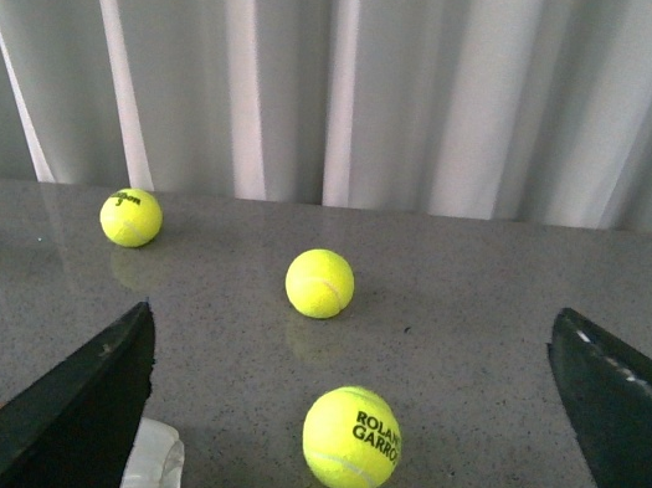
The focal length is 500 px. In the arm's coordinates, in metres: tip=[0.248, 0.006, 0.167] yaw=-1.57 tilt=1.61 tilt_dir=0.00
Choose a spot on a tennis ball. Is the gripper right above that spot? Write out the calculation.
Tennis ball: pixel (350, 429)
Where the gripper would land: below the image
Offset right in the image ≈ 0.018 m
Offset up in the image ≈ 0.133 m
Image right, in the arm's axes = (cos(yaw), sin(yaw)) = (cos(-1.57), sin(-1.57)) = (0.001, -1.000)
Image up, in the arm's axes = (-sin(yaw), cos(yaw)) = (1.000, 0.001)
Move = offset right · image right + offset up · image up = 0.018 · (0.001, -1.000) + 0.133 · (1.000, 0.001) = (0.133, -0.018) m
New position = tip + move = (0.248, 0.006) + (0.133, -0.018) = (0.381, -0.012) m
Length of the move = √(0.133² + (-0.018)²) = 0.134 m
Lined up (within 0.02 m)? 0.134 ≥ 0.02, so no
